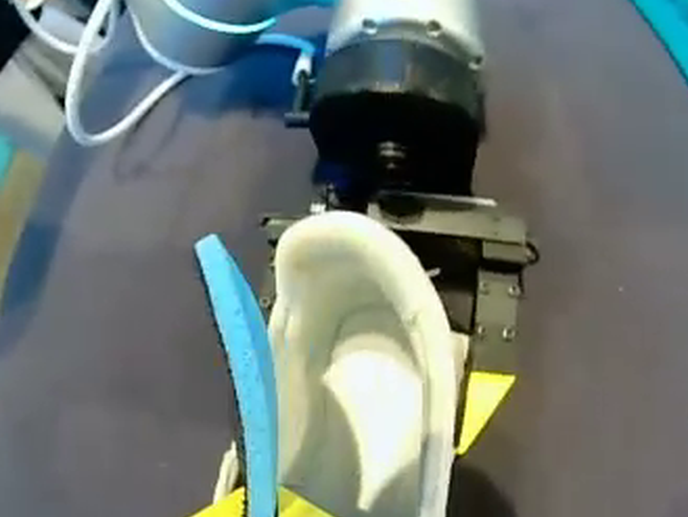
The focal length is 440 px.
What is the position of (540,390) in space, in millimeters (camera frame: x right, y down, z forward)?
(105, 63, 206)

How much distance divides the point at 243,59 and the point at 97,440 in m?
0.354

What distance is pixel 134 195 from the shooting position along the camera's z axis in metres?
0.337

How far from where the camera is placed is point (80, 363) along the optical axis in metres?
0.274

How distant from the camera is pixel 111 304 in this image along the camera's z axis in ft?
0.953

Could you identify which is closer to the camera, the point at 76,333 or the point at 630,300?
the point at 630,300

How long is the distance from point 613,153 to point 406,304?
22.8 centimetres

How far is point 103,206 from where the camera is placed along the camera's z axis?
1.126ft

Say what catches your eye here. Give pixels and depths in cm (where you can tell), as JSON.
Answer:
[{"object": "shoe", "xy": [371, 377]}, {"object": "insole", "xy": [247, 361], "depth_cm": 8.4}]

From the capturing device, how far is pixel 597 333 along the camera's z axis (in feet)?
0.694

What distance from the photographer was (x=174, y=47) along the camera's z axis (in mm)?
290

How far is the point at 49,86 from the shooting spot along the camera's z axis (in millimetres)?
890

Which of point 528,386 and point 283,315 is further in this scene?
point 528,386

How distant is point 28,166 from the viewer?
1.855 metres

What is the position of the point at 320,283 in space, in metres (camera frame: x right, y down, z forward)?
(-0.008, 0.009, 0.151)

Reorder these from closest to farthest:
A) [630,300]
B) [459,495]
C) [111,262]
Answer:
[459,495] < [630,300] < [111,262]

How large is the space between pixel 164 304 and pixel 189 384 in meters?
0.062

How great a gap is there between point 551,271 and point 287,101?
0.769 ft
